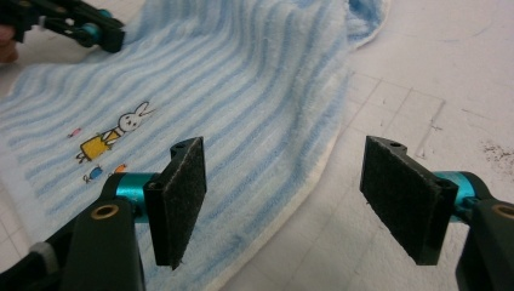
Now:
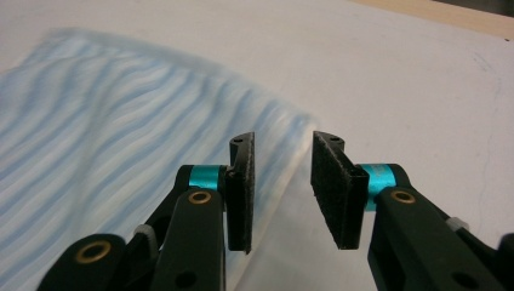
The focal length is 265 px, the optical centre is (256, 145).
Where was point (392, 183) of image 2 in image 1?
on the gripper
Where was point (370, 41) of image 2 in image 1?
out of view
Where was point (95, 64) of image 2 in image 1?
out of view
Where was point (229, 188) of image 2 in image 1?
on the gripper
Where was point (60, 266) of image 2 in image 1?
on the gripper
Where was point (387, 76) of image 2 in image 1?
out of view
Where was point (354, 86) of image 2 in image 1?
out of view
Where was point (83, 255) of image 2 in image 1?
on the gripper
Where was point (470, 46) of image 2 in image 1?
out of view
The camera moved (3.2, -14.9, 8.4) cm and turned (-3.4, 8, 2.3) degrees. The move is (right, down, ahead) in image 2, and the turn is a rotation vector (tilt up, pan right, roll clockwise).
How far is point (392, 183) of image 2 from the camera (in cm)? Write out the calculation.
Match in image 1: it moves with the camera, so can't triangulate
Depth ~ 7.6 cm
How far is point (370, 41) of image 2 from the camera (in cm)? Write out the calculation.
Match in image 1: out of view, so can't triangulate
Depth ~ 21.1 cm
